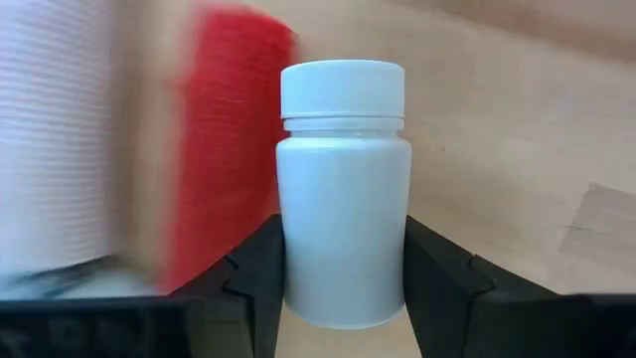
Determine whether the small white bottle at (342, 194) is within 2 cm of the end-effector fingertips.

nope

